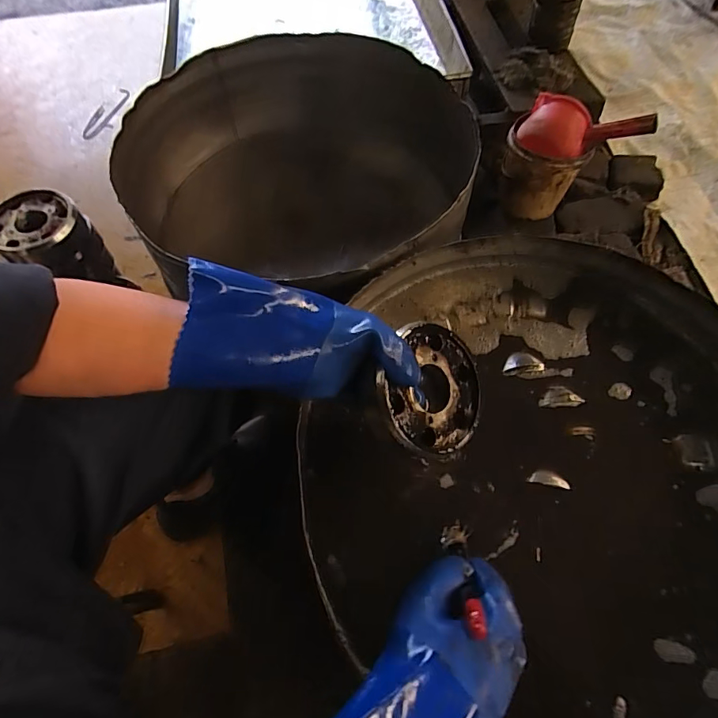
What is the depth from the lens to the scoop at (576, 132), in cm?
91.5
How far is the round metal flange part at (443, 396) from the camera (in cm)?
42.3
